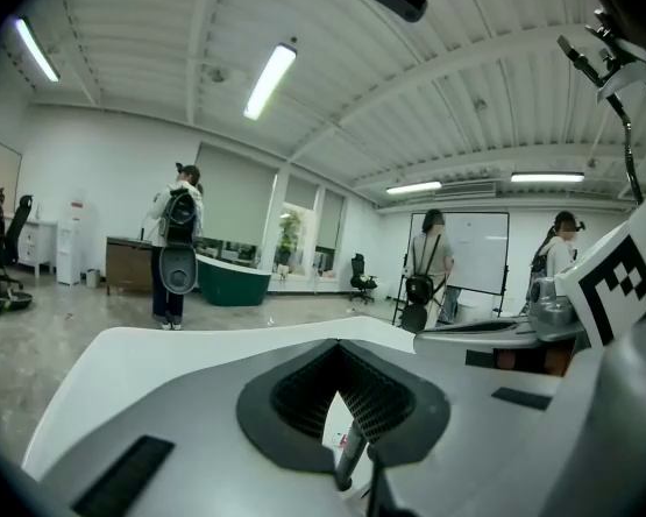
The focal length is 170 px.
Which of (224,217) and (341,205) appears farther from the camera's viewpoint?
(341,205)

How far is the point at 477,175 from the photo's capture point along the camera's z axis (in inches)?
94.99

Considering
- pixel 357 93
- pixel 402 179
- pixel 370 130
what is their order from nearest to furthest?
1. pixel 357 93
2. pixel 370 130
3. pixel 402 179

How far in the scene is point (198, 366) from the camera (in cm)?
59.4

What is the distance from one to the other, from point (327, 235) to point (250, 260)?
6.120 ft

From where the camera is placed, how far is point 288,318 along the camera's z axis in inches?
98.72

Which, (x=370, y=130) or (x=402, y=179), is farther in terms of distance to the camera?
(x=402, y=179)

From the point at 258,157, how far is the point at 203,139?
1.086 m

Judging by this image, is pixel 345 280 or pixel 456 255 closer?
pixel 456 255

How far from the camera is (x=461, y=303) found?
2.702 meters

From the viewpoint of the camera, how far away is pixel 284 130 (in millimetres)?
2553

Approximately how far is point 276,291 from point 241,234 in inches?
52.10

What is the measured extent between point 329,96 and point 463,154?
7.509ft

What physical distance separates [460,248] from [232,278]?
119.59 inches

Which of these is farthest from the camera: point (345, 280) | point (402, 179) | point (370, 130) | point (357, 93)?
point (345, 280)

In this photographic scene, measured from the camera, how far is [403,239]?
4.388 meters

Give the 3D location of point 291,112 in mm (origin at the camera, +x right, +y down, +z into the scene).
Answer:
(-487, -2118, 2091)

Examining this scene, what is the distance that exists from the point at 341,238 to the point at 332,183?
1372mm

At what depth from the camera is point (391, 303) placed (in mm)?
4220

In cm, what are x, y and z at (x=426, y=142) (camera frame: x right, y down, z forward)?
(160.8, -183.2, 218.0)

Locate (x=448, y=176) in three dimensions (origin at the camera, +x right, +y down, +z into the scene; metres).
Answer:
(2.481, -1.638, 2.798)

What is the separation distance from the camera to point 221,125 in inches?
92.45

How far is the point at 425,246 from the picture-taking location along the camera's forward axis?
1558 mm
